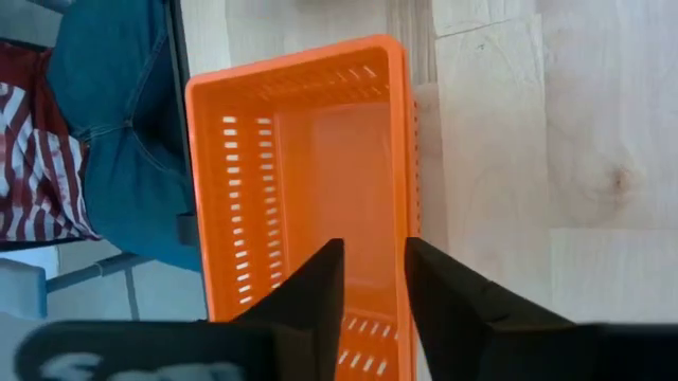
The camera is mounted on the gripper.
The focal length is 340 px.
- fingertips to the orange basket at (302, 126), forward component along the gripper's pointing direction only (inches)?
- Only counting the approach direction, the orange basket at (302, 126) is forward of the fingertip plane by 4.6 inches.
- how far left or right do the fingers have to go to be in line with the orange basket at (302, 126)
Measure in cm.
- I need to move sideways to line up with the orange basket at (302, 126), and the move is 3.4 centimetres left.
